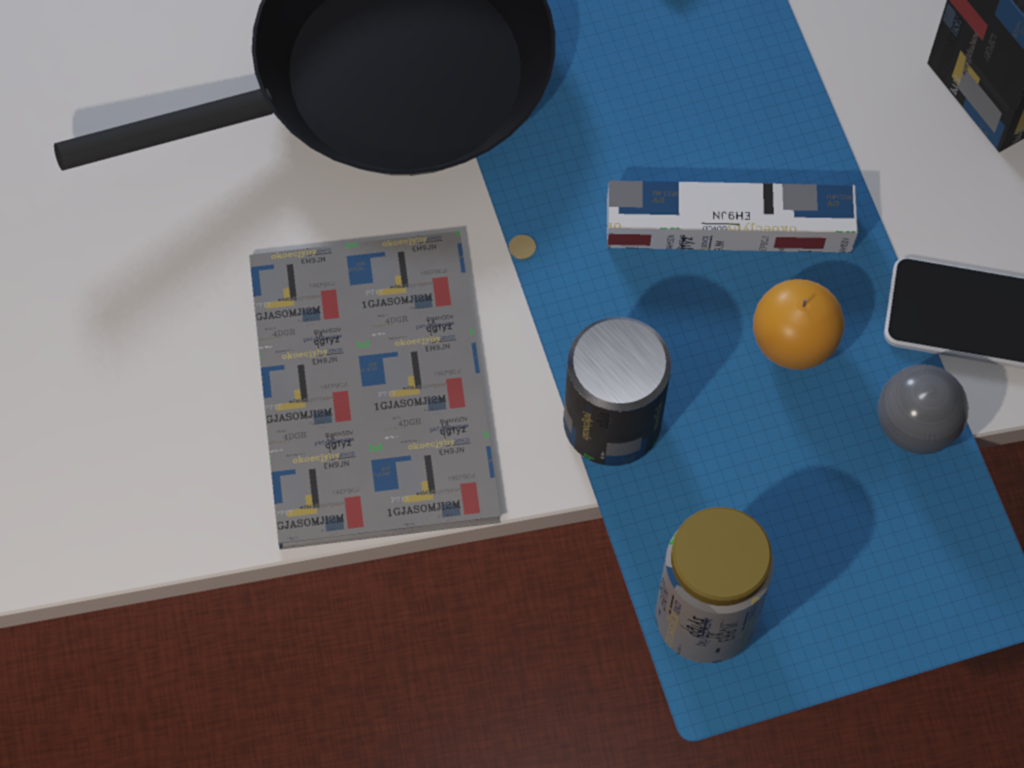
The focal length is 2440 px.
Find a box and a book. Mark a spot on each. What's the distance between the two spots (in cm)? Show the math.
Box: pixel (731, 216), depth: about 187.4 cm
Book: pixel (372, 390), depth: about 183.4 cm
Offset across the image: about 30.4 cm
Depth offset = 187.4 - 183.4 = 4.0 cm
Straight-line distance = sqrt(offset across the image^2 + depth offset^2) = sqrt(30.4^2 + 4.0^2) = 30.7 cm
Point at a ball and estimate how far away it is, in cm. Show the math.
Pixel: (923, 409)
Edge pixels: (891, 377), (954, 441)
Apparent size = sqrt((954 - 891)^2 + (441 - 377)^2) = 90 px
Real size: about 6.6 cm
Distance = focal length * real size / apparent size = 2440 * 6.6 / 90 = 178.9 cm
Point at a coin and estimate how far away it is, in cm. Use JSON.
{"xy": [522, 247], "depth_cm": 189.7}
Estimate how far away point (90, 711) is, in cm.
237.4
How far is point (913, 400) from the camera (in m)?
1.779
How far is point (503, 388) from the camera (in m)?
1.851
